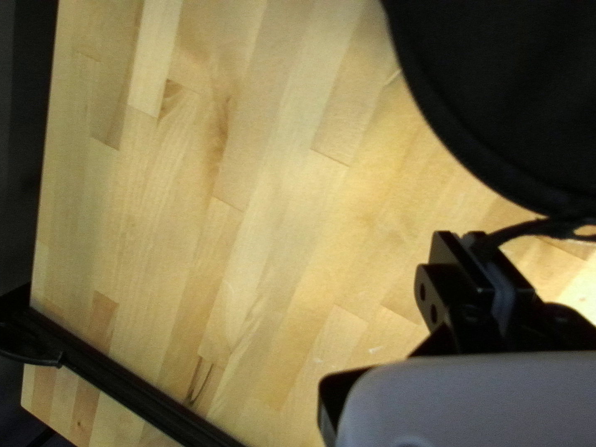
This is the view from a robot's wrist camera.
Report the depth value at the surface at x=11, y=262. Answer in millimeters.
570 mm
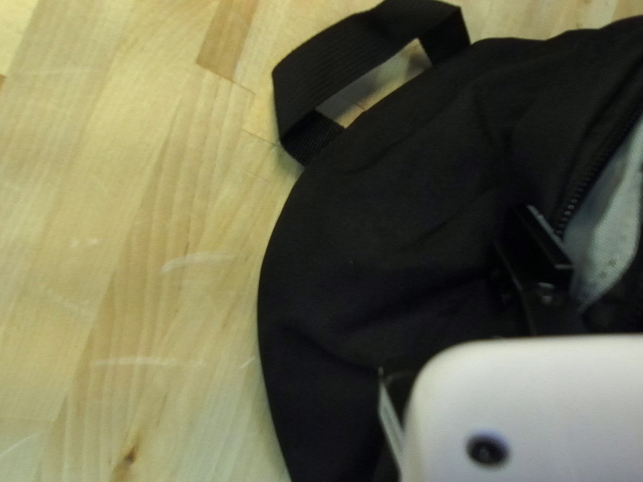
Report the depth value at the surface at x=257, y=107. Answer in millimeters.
219 mm
